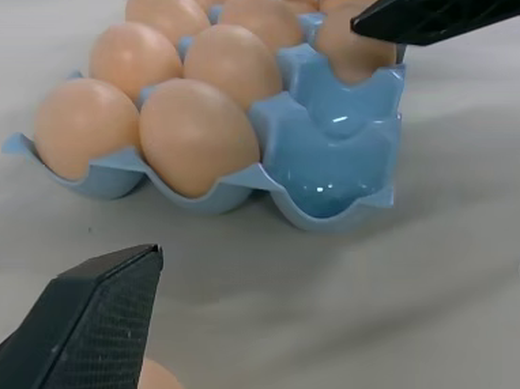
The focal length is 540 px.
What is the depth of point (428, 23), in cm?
21.3
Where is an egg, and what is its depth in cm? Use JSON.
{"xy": [199, 140], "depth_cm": 18.1}
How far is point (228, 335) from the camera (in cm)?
16.8
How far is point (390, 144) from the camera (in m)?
0.196
